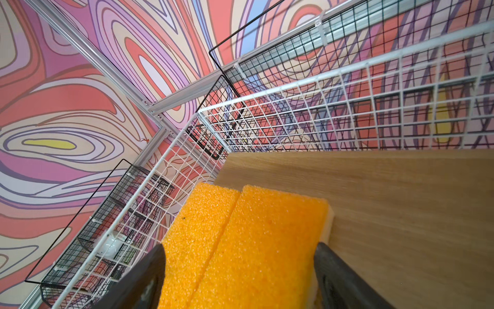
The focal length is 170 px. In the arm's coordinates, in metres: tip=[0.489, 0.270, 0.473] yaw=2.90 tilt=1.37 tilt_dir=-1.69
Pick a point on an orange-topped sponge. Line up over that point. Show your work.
Orange-topped sponge: at (259, 271)
Going straight down, the gripper lands at: (258, 266)
Gap right in the image ≈ 0.000 m
Gap up in the image ≈ -0.002 m
Image right, in the arm's axes = (cos(yaw), sin(yaw)) = (cos(2.90), sin(2.90)) = (-0.971, 0.239)
Image up, in the arm's axes = (-sin(yaw), cos(yaw)) = (-0.239, -0.971)
Move = gap right * image right + gap up * image up = 0.000 * (-0.971, 0.239) + (-0.002) * (-0.239, -0.971) = (0.000, 0.002) m
New position = tip + move = (0.489, 0.270) + (0.000, 0.002) = (0.489, 0.272) m
Distance to move = sqrt(0.000^2 + 0.002^2) = 0.002 m
Lined up to begin with (within 0.02 m)? 0.002 < 0.02, so yes
